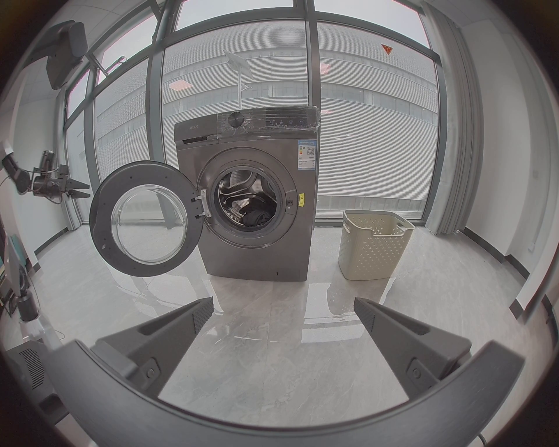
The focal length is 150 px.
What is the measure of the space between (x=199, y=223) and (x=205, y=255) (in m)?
0.235

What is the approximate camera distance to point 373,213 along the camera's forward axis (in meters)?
0.850

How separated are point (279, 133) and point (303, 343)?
31.54 inches

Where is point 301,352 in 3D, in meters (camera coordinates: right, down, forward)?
(0.083, 0.497, 0.463)

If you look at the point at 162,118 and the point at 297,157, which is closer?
the point at 297,157

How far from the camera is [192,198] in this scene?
1.823 ft

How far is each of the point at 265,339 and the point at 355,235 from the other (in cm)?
61.0

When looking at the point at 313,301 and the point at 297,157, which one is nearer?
the point at 297,157

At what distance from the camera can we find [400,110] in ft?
3.061

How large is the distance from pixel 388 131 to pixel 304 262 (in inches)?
53.24

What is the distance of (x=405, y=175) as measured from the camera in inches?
47.50

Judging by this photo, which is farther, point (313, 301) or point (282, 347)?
point (313, 301)

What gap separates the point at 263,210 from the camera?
2.349ft

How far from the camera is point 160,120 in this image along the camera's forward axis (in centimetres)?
104.4

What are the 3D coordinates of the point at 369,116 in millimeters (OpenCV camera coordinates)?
(753, -900, 996)

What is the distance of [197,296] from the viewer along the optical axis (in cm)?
69.3

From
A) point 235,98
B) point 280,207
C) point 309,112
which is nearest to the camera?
point 309,112

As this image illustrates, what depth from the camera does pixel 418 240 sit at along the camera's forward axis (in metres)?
1.117

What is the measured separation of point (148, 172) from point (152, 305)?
688 mm

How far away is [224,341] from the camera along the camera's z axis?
49.5 centimetres

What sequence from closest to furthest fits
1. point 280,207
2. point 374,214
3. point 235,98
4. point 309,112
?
point 309,112, point 280,207, point 374,214, point 235,98

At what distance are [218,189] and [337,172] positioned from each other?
1028 mm

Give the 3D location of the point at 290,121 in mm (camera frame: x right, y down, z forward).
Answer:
(35, -352, 464)
